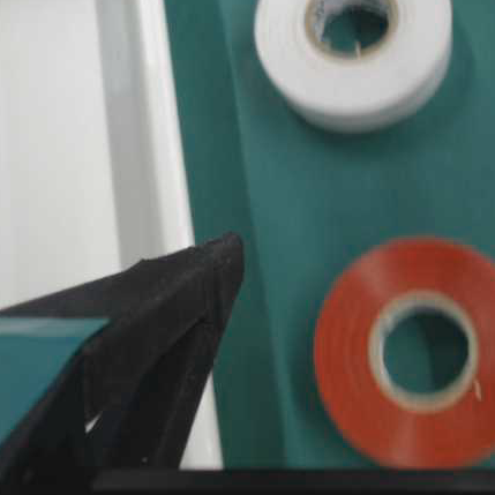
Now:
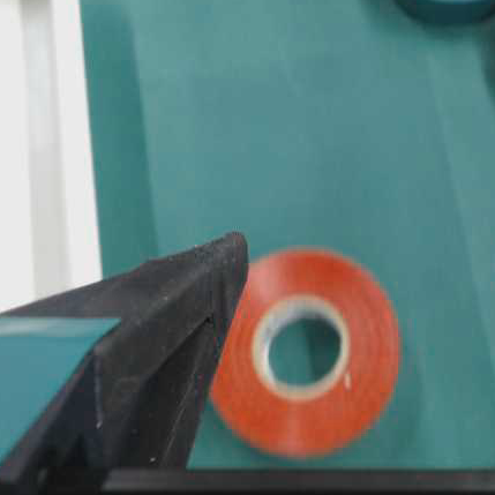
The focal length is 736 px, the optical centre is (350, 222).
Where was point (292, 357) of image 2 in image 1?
[409, 356]
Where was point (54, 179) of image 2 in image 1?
[140, 156]
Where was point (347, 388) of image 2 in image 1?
[478, 398]
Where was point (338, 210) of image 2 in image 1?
[456, 189]
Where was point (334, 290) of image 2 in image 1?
[458, 286]
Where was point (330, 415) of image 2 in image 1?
[459, 429]
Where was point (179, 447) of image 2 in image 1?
on the gripper
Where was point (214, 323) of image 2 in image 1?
on the gripper
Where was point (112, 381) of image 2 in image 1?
on the gripper
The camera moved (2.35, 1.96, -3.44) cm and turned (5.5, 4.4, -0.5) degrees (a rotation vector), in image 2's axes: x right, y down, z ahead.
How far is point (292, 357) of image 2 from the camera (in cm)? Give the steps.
In image 1: (409, 356)
Lens distortion: small
With the camera's turn undone = (409, 356) rotated by (-5.5, -4.4, 0.5) degrees = (351, 430)
Disparity in y = 430 - 357 = 73 px
Pixels from centre = 430 - 222 = 208 px
Depth = (focal length × move down - pixels from centre × move ahead) / disparity = (736 × 1.96 - 208 × (-3.44)) / 73 = (1442.56 - (-715.52)) / 73 = 2158.08 / 73 = 29.6 cm
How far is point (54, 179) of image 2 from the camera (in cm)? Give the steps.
In image 1: (140, 156)
Lens distortion: small
With the camera's turn undone = (140, 156) rotated by (-5.5, -4.4, 0.5) degrees = (79, 224)
Disparity in y = 224 - 179 = 45 px
Pixels from centre = 224 - 222 = 2 px
Depth = (focal length × move down - pixels from centre × move ahead) / disparity = (736 × 1.96 - 2 × (-3.44)) / 45 = (1442.56 - (-6.88)) / 45 = 1449.44 / 45 = 32.2 cm
